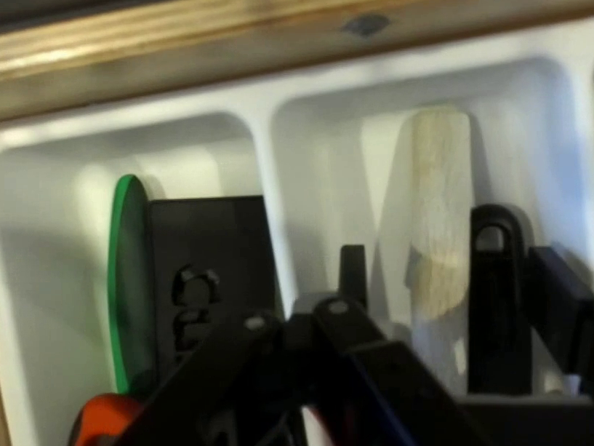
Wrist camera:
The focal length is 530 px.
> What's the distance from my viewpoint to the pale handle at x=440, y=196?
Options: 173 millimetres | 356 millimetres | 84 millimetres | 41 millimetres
173 millimetres
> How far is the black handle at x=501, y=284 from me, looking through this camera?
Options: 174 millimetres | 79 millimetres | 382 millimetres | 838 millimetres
174 millimetres
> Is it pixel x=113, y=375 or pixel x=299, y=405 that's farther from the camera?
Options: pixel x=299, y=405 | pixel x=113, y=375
pixel x=113, y=375
